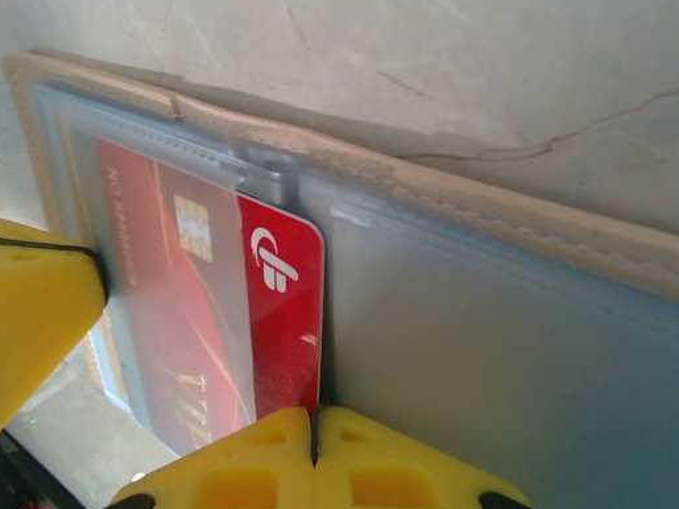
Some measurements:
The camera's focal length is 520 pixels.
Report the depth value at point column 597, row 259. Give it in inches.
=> Close to 2.3 in.
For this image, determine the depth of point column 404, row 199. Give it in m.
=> Roughly 0.069 m from the viewpoint.
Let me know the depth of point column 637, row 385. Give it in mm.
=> About 63 mm.
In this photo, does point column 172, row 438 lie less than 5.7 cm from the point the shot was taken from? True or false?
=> false
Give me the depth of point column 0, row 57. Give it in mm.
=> Around 119 mm.
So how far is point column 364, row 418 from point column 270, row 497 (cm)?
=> Estimated: 2.1 cm.
